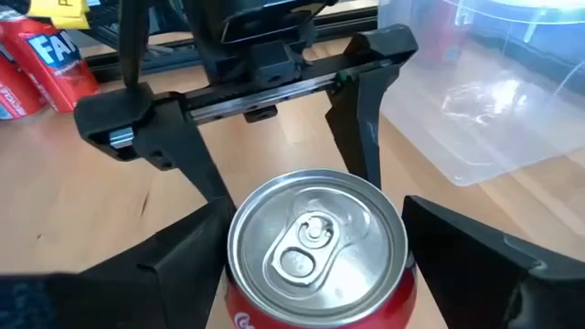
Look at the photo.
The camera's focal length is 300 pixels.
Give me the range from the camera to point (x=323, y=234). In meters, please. Point (x=323, y=234) sits about 0.093m away.
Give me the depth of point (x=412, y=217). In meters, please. I'd estimate 0.101m.
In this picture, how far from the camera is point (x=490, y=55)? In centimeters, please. Roughly 41.8cm.
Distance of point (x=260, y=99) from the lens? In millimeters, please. Around 168mm.
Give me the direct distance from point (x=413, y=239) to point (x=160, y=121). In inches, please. About 4.7in, straight-line.
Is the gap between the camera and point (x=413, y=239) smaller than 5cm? No.
